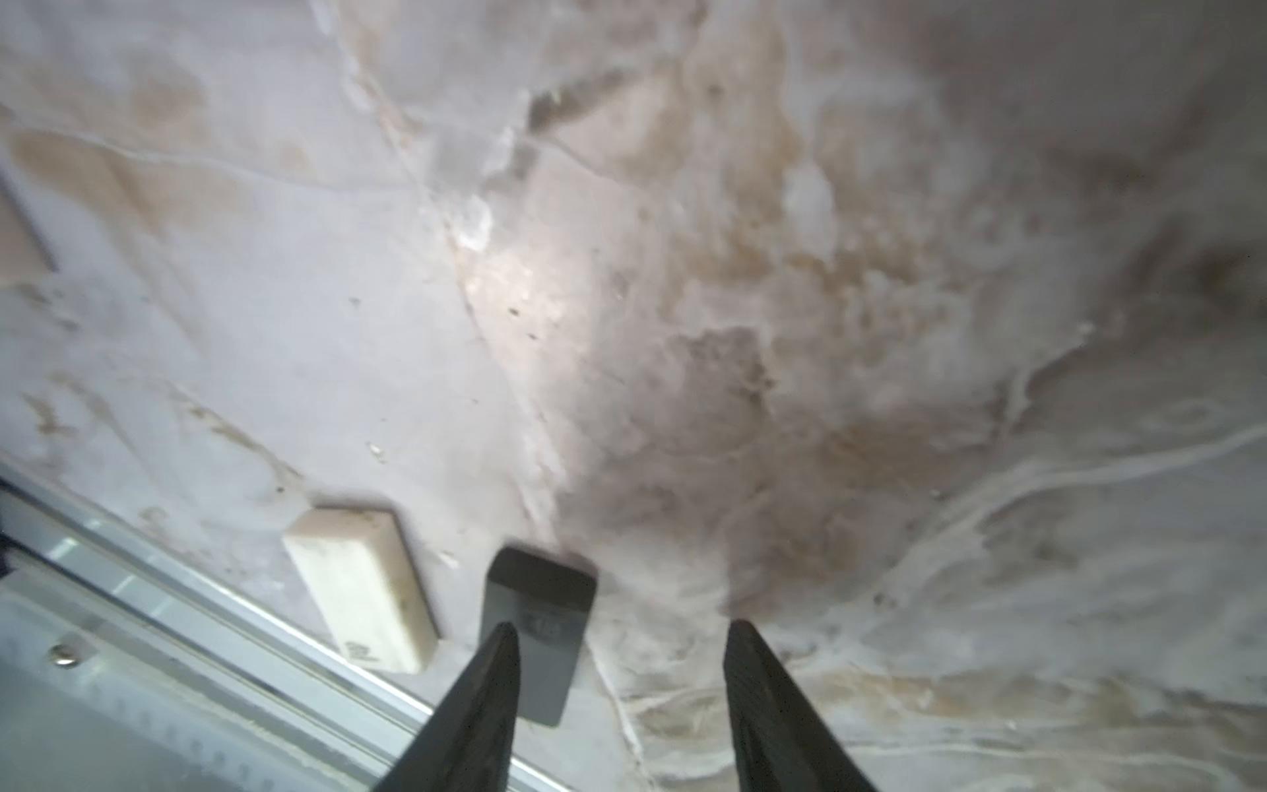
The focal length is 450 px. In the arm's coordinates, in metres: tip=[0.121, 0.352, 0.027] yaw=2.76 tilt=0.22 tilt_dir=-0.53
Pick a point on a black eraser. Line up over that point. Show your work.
Black eraser: at (542, 611)
Where the gripper would land: (637, 600)
Error right in the picture ≈ -0.019 m
Error up in the picture ≈ 0.002 m
Picture right, in the arm's axes = (cos(yaw), sin(yaw)) = (cos(2.76), sin(2.76)) = (-0.928, 0.372)
Picture up, in the arm's axes = (-sin(yaw), cos(yaw)) = (-0.372, -0.928)
Move = error right * picture right + error up * picture up = -0.019 * (-0.928, 0.372) + 0.002 * (-0.372, -0.928) = (0.017, -0.009) m
New position = tip + move = (0.121, 0.352) + (0.017, -0.009) = (0.138, 0.343) m
Length of the move = sqrt(0.017^2 + (-0.009)^2) = 0.019 m
Lined up to begin with (within 0.02 m)? 0.019 < 0.02, so yes
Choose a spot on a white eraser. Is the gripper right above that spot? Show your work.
White eraser: at (363, 590)
Where the gripper would land: (637, 600)
Error right in the picture ≈ -0.065 m
Error up in the picture ≈ 0.000 m
Picture right, in the arm's axes = (cos(yaw), sin(yaw)) = (cos(2.76), sin(2.76)) = (-0.928, 0.372)
Picture up, in the arm's axes = (-sin(yaw), cos(yaw)) = (-0.372, -0.928)
Move = error right * picture right + error up * picture up = -0.065 * (-0.928, 0.372) + 0.000 * (-0.372, -0.928) = (0.060, -0.024) m
New position = tip + move = (0.121, 0.352) + (0.060, -0.024) = (0.181, 0.328) m
Length of the move = sqrt(0.060^2 + (-0.024)^2) = 0.065 m
Lined up (within 0.02 m)? 0.065 >= 0.02, so no
